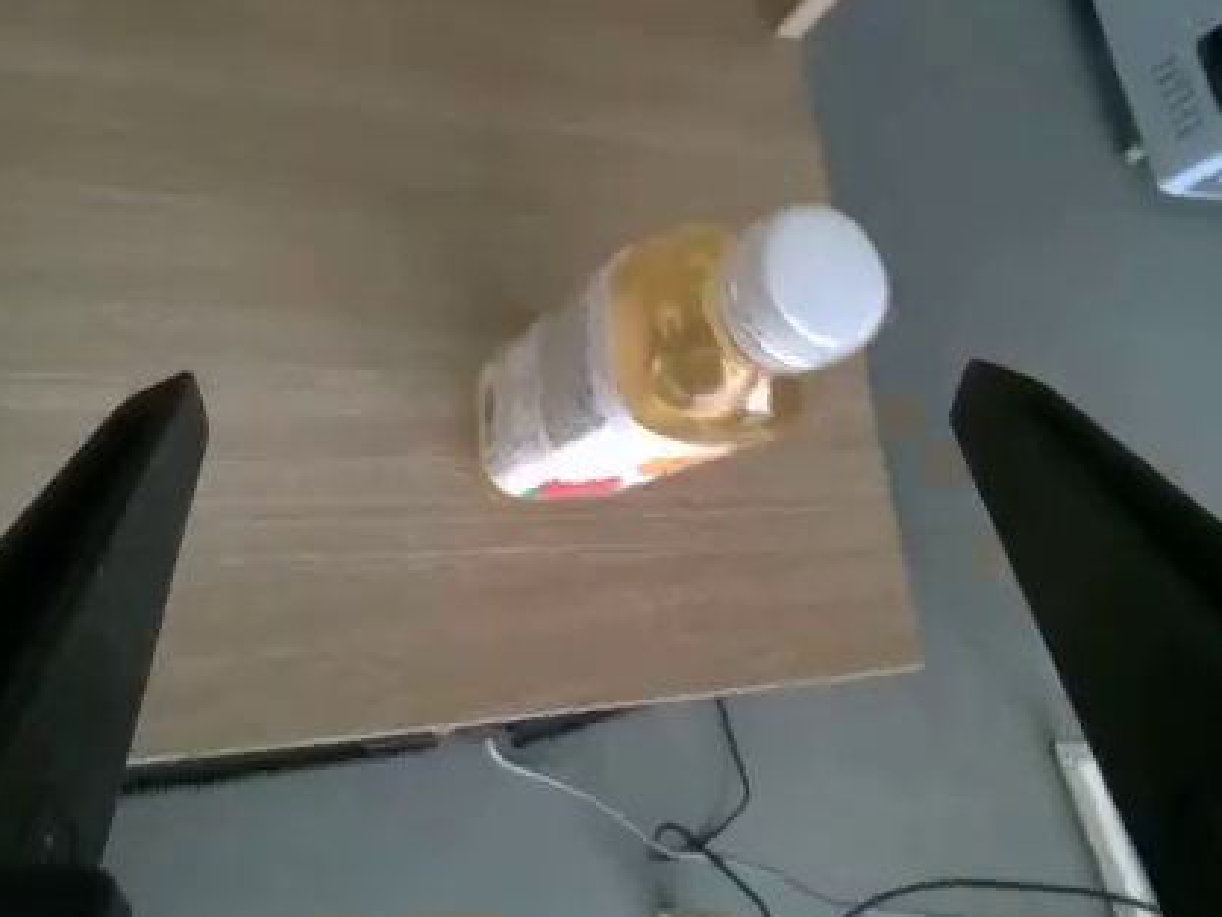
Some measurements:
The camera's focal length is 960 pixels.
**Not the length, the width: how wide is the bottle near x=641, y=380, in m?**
Around 0.065 metres across.

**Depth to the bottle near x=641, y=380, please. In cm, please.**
About 26.4 centimetres.

